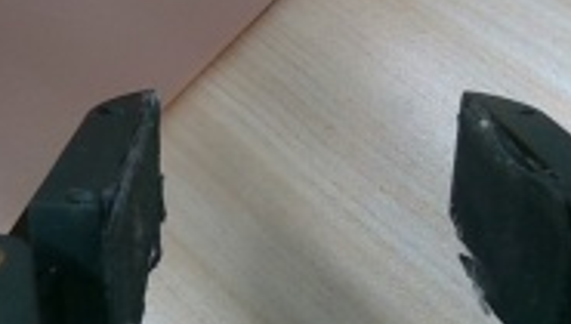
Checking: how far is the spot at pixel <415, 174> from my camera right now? 0.148 meters
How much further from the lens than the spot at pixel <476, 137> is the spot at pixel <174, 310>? 0.047 meters
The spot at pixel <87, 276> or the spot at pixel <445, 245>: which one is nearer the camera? the spot at pixel <87, 276>
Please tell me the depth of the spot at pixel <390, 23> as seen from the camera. 0.164 meters
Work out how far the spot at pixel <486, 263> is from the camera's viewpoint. 0.096 meters
